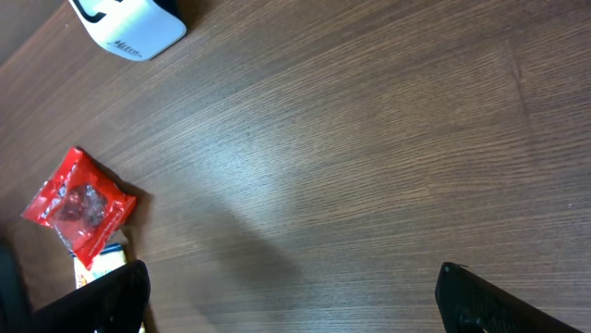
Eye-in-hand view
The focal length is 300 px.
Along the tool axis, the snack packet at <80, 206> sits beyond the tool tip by 0.268 meters.
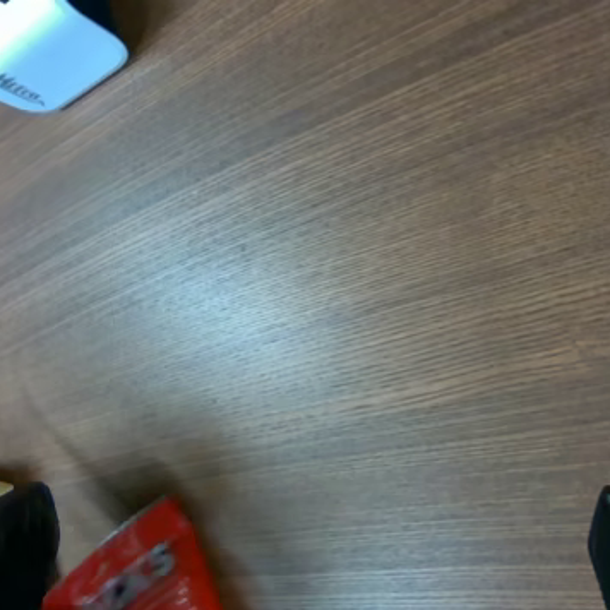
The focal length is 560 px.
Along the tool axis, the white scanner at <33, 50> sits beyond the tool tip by 0.254 meters.
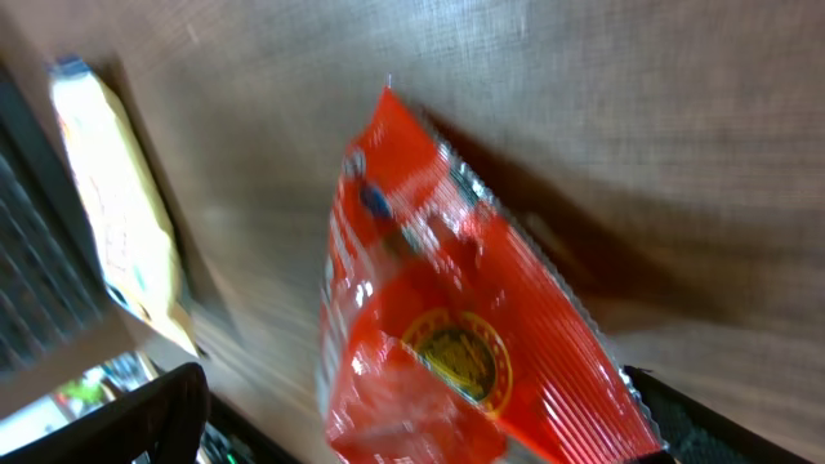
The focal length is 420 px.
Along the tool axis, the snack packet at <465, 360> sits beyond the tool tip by 0.009 meters.
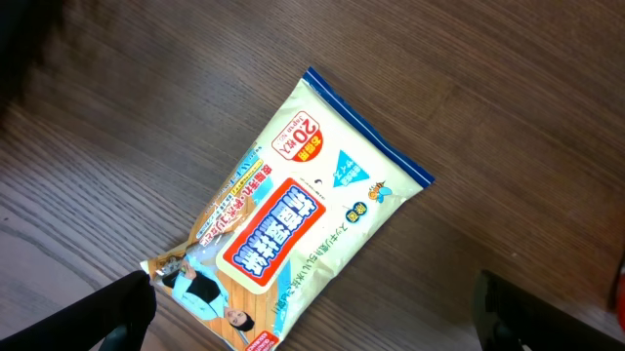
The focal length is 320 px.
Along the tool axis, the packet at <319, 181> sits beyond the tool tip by 0.156 meters.
